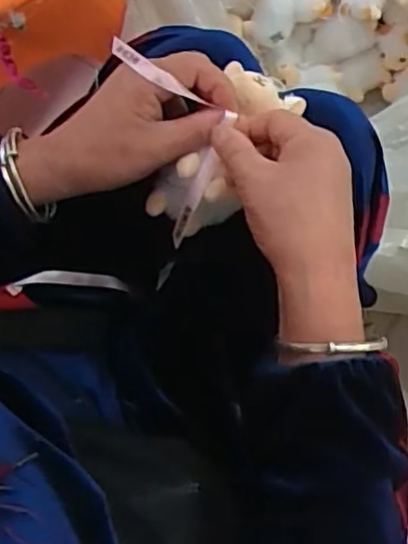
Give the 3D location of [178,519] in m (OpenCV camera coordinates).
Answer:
(-0.014, 0.147, 0.428)

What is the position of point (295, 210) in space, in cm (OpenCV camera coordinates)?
(5.2, -3.5, 37.3)

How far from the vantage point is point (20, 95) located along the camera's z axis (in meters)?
0.684

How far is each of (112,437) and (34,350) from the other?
0.308ft

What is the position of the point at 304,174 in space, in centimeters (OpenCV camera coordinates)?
(5.8, -5.7, 37.8)

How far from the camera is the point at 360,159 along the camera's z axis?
0.506 meters

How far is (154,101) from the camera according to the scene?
16.43 inches

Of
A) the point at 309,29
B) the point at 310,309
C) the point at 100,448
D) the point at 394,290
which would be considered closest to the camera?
the point at 310,309

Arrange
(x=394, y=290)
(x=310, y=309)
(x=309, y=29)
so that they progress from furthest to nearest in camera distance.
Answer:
(x=309, y=29) > (x=394, y=290) > (x=310, y=309)

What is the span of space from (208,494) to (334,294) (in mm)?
159

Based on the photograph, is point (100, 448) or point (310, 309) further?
point (100, 448)

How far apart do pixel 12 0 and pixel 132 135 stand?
311mm

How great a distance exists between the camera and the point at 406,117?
0.735 m

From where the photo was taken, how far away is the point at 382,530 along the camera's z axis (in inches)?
14.00

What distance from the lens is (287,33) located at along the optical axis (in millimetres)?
849

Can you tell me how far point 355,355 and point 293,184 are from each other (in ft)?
0.332

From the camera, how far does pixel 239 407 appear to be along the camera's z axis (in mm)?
484

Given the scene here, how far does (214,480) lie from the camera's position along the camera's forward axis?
0.448m

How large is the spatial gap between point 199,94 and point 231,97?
2.1 centimetres

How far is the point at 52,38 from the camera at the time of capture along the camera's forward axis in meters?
0.688

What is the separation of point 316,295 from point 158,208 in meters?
0.161

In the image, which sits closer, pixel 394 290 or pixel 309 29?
pixel 394 290
